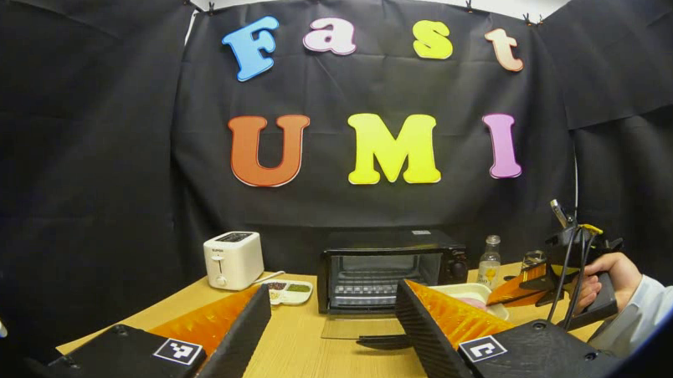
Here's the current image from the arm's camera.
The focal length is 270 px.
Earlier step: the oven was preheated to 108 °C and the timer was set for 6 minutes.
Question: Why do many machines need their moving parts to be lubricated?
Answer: Lubrication reduces friction and wear between the parts that rub together.

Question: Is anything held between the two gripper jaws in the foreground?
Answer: No, the foreground jaws are open with nothing held between them.

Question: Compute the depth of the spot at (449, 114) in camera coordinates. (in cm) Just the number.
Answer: 94.0

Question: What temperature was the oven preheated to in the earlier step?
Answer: 108 °C

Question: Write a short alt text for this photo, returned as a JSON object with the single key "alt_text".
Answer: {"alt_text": "Open gripper jaws over a wooden table with a toaster and a small oven, in front of a black curtain with colourful letters."}

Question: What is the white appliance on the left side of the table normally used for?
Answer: It is normally used for toasting slices of bread.

